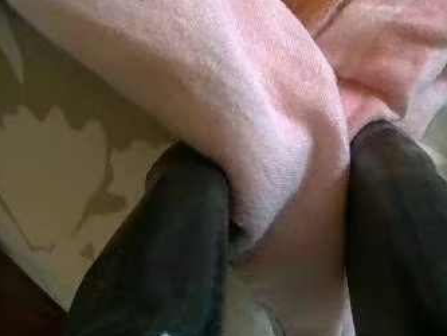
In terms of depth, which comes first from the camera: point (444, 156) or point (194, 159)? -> point (194, 159)
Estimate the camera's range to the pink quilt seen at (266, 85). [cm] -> 8.1
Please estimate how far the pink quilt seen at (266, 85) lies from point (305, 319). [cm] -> 4.9
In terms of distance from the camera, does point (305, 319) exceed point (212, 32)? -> Yes
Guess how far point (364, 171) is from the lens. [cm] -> 8.1
